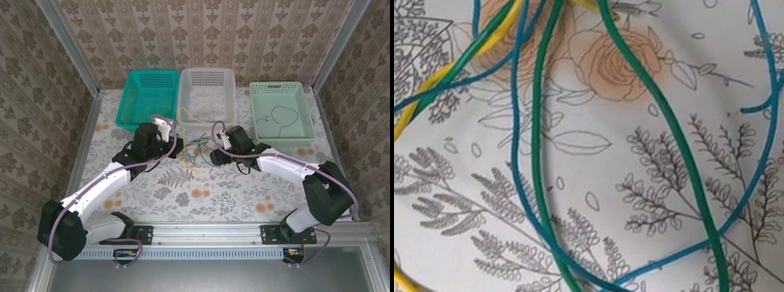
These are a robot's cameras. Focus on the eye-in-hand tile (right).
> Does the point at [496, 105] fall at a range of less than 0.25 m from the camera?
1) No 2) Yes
2)
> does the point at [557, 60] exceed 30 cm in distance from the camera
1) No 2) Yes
1)
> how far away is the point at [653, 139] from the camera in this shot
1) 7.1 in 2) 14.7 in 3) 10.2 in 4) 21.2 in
1)
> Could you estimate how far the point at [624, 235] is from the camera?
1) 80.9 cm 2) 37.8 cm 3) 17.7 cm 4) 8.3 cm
3)
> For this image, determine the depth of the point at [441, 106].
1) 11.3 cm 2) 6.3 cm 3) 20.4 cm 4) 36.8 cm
3)
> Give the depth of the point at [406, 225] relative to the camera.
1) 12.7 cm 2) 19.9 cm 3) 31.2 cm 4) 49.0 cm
2)
